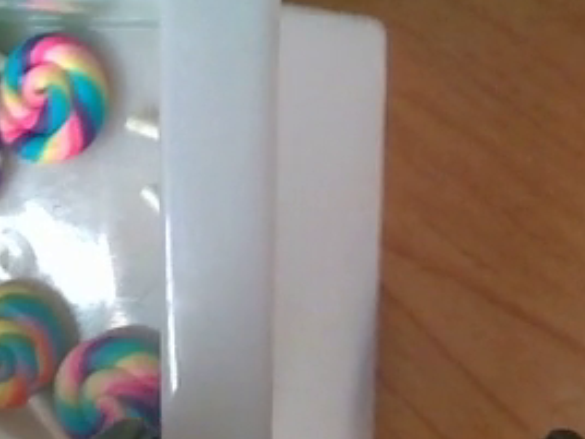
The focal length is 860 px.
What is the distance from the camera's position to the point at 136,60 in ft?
0.531

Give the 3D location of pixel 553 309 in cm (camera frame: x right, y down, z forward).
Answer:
(4.5, 1.5, 14.7)

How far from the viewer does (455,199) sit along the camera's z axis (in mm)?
150

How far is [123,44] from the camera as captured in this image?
16.2cm

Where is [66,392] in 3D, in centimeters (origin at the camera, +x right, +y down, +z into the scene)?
(-4.4, 3.3, 17.1)

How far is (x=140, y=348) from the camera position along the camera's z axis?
0.166 meters

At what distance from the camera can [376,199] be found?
0.498ft

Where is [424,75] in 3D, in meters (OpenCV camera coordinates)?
(0.023, -0.025, 0.148)

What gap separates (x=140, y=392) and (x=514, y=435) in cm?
6.9

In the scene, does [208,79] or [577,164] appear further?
[577,164]

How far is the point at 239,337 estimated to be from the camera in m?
0.082

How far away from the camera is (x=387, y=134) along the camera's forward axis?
15.2 cm

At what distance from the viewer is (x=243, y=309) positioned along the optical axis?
81mm

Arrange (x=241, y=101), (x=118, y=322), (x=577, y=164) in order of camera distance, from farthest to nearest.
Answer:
(x=118, y=322)
(x=577, y=164)
(x=241, y=101)

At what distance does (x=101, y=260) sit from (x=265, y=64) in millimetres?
104

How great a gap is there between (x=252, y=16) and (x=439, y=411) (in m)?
0.102

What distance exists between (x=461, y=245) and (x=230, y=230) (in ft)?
0.262

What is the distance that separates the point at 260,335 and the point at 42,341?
10.5 centimetres

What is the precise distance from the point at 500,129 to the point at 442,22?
2.1 cm

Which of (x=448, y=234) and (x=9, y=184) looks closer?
(x=448, y=234)

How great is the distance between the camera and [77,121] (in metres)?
0.161

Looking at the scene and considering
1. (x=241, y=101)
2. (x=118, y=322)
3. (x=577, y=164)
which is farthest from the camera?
(x=118, y=322)

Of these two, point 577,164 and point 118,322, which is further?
point 118,322
